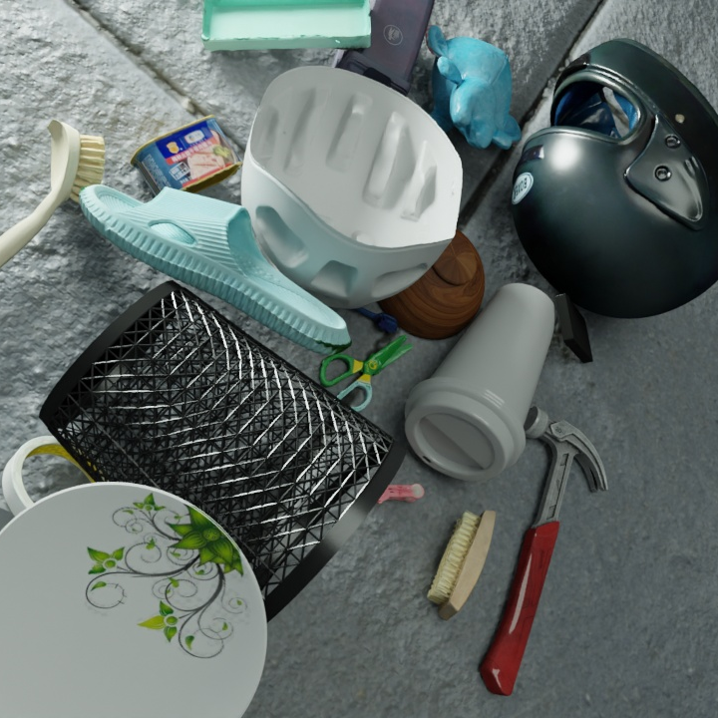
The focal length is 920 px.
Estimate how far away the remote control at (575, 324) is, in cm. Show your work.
Edge pixels: (565, 294), (579, 360)
True size across the view ~ 8.0 cm
Size in the image = sqrt((579 - 565)**2 + (360 - 294)**2) = 67 px
Depth = focal length * true size / size in the image = 920 * 8.0 / 67 = 109.9 cm
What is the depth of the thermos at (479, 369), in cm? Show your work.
Edge pixels: (553, 302), (419, 459)
True size across the view ~ 22.6 cm
Size in the image = sqrt((553 - 419)**2 + (459 - 302)**2) = 206 px
Depth = focal length * true size / size in the image = 920 * 22.6 / 206 = 100.9 cm
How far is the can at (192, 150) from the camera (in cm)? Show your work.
Edge pixels: (145, 179), (231, 141)
True size across the view ~ 9.6 cm
Size in the image = sqrt((231 - 145)**2 + (179 - 141)**2) = 94 px
Depth = focal length * true size / size in the image = 920 * 9.6 / 94 = 94.0 cm
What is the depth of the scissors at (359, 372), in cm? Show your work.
Edge pixels: (406, 334), (351, 408)
True size across the view ~ 10.0 cm
Size in the image = sqrt((406 - 351)**2 + (408 - 334)**2) = 92 px
Depth = focal length * true size / size in the image = 920 * 10.0 / 92 = 100.0 cm
